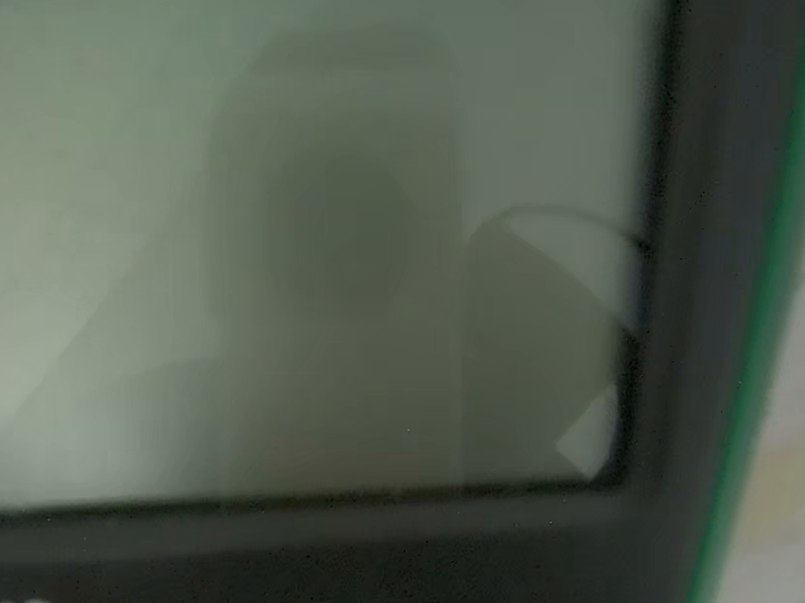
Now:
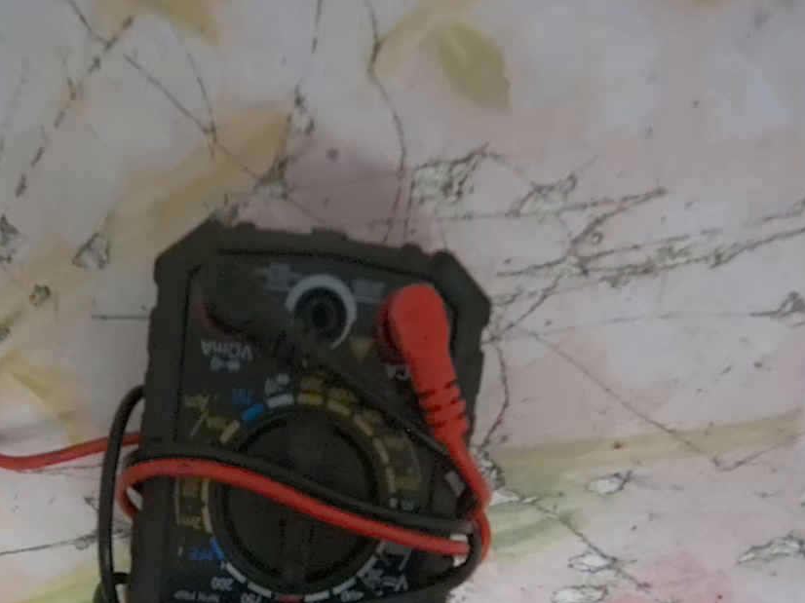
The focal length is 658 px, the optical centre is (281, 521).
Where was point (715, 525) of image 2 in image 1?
out of view
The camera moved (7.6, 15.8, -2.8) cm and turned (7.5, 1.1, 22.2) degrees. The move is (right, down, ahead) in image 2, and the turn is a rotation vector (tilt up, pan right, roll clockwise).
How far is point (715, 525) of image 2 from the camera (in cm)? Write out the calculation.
Same point in image 1: out of view, so can't triangulate
Depth ≈ 18.0 cm
